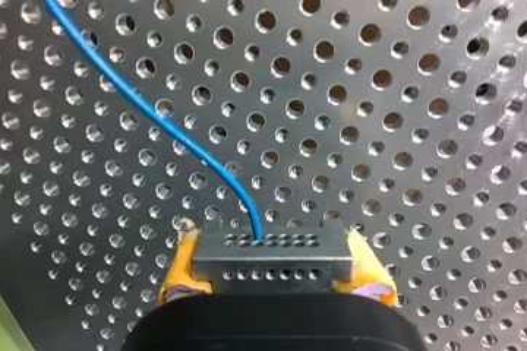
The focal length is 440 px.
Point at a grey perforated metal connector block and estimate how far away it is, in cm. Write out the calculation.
Position in the image: (293, 262)
Edges: (193, 262), (351, 258)
Span in pixels = sqrt((351 - 193)**2 + (262 - 258)**2) = 158 px
Physical span ~ 3.9 cm
Depth = focal length * physical span / span in pixels = 440 * 3.9 / 158 = 10.9 cm
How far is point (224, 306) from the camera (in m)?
0.083
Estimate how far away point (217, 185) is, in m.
0.228
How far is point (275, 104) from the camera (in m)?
0.206
